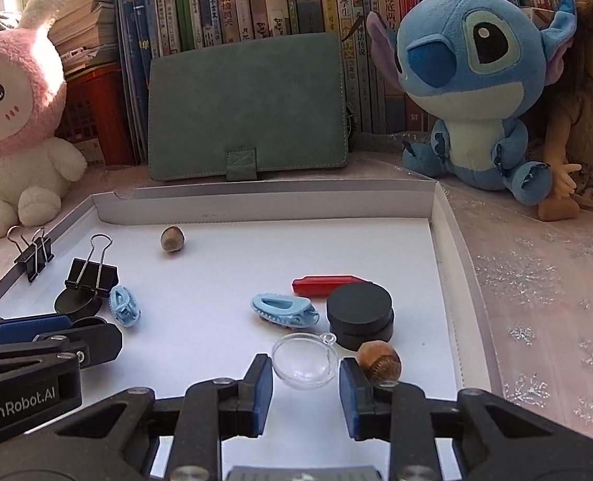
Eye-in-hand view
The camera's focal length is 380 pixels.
### Tell me how far into the scene the wallet at (x=247, y=106) sits, measured from the camera. In cm, please.
The wallet at (x=247, y=106) sits 37.8 cm from the camera.

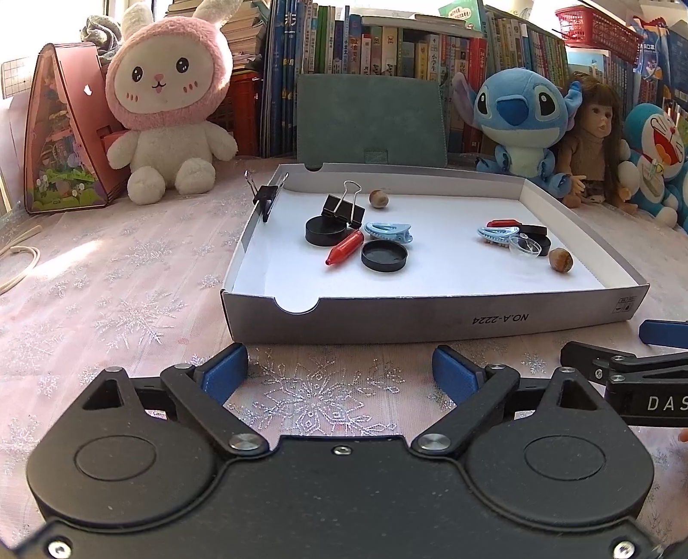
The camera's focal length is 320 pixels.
### Tell me how far into the scene the green pouch at (x=370, y=121) sits, measured from the camera. In cm, please.
The green pouch at (x=370, y=121) sits 41.0 cm from the camera.

